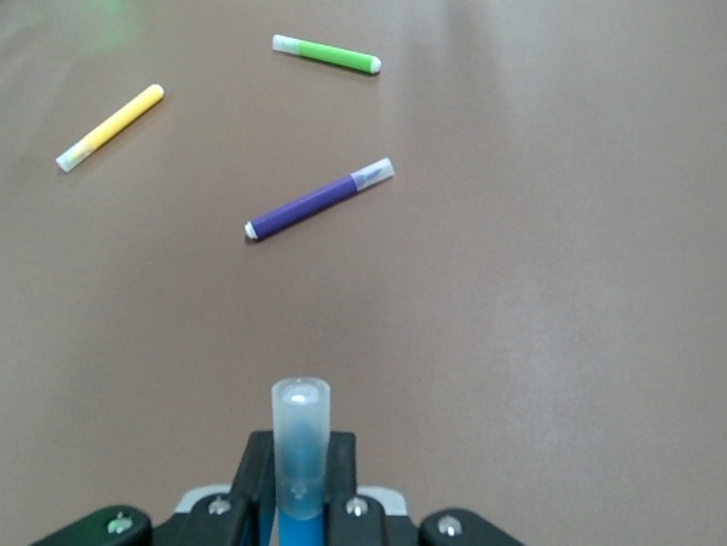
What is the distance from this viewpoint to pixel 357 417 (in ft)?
1.155

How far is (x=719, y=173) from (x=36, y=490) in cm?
53.2

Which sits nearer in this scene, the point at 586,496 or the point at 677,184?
the point at 586,496

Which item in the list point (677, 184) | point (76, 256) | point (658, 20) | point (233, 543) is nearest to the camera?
point (233, 543)

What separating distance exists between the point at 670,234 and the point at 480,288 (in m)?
0.141

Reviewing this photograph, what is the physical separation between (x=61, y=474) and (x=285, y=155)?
0.306 m

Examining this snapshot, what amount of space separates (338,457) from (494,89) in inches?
17.67

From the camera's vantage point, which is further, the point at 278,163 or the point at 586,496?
the point at 278,163

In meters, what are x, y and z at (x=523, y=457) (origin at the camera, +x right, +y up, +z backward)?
(0.092, -0.107, -0.326)

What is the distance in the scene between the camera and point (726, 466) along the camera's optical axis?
310mm

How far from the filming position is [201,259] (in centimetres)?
44.3

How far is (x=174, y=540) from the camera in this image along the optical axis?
0.368 feet

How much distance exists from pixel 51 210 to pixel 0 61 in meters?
0.316

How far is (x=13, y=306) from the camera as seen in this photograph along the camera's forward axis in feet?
1.444

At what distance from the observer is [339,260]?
0.424m

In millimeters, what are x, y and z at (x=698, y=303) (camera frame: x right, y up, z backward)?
(218, -20, -367)

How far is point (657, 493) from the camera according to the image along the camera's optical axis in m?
0.307

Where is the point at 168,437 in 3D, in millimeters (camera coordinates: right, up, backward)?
(-128, -108, -360)

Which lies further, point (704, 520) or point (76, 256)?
point (76, 256)

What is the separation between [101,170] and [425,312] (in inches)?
13.77

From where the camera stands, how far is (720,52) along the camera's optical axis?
504 mm

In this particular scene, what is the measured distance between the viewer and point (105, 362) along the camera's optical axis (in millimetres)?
399

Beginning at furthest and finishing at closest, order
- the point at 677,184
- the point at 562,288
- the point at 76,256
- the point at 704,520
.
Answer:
the point at 76,256 > the point at 677,184 > the point at 562,288 > the point at 704,520
